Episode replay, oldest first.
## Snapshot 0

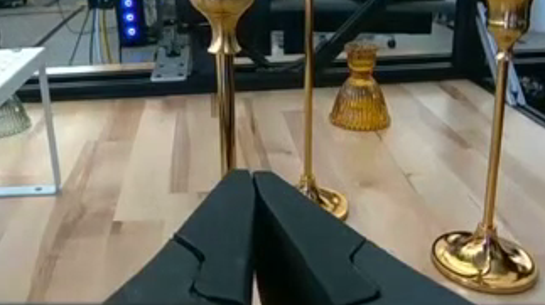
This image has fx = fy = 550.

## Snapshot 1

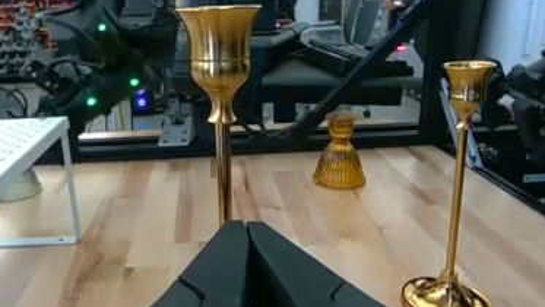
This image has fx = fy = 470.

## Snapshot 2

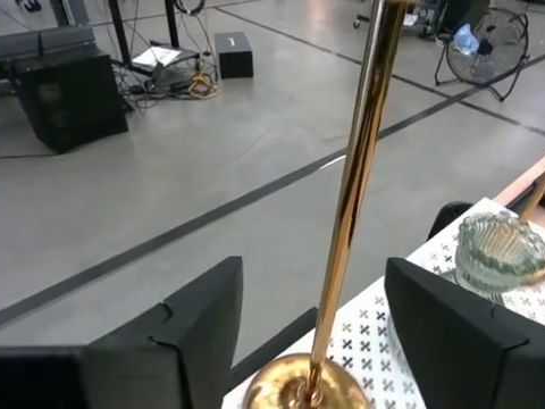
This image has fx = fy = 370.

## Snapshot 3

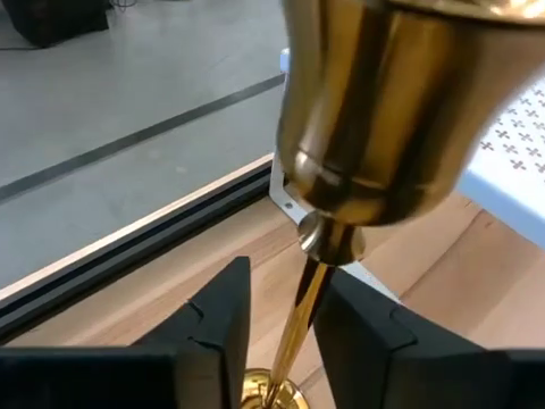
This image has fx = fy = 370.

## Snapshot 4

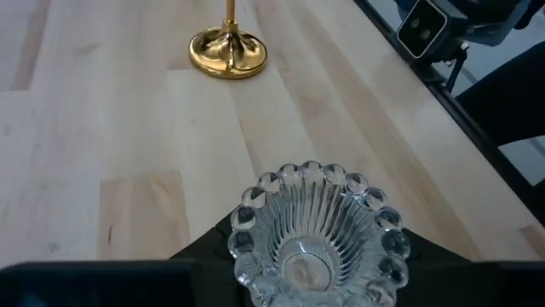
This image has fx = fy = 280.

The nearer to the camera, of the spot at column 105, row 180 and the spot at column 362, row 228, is the spot at column 362, row 228.
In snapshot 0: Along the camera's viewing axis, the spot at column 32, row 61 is 436 millimeters out.
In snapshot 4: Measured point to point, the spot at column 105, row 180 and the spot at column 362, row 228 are 150 millimeters apart.
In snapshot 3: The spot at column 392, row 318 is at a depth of 69 millimeters.
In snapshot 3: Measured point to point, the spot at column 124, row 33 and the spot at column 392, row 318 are 2554 millimeters apart.
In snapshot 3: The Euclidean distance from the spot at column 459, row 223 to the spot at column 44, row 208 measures 1412 millimeters.
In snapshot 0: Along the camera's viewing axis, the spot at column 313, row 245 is 76 millimeters out.
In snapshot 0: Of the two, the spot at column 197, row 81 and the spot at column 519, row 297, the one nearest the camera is the spot at column 519, row 297.
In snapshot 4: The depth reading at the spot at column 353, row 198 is 85 millimeters.
